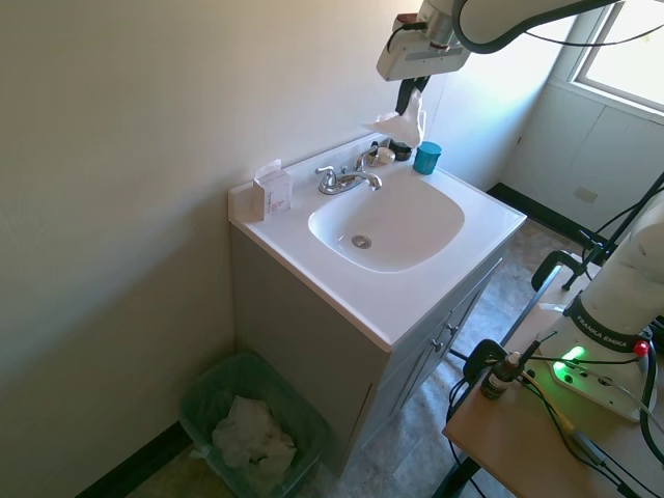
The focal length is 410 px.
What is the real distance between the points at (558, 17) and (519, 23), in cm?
4.5
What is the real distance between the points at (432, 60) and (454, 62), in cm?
6.6
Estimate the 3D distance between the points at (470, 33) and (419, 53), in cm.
16.4
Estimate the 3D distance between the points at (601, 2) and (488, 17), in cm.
12.7
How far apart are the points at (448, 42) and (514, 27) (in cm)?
16.8
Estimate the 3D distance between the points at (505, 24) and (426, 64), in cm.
21.9
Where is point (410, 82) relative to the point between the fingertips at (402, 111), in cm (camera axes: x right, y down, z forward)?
0.2, -2.9, -7.8
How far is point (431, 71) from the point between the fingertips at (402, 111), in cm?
10.7
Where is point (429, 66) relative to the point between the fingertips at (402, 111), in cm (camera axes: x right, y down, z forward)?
3.3, -4.9, -10.1
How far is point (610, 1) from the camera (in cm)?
47.8
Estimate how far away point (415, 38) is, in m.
0.69
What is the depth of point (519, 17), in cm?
52.7
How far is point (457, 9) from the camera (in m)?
0.56
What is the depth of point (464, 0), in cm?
54.8
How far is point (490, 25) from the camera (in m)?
0.54
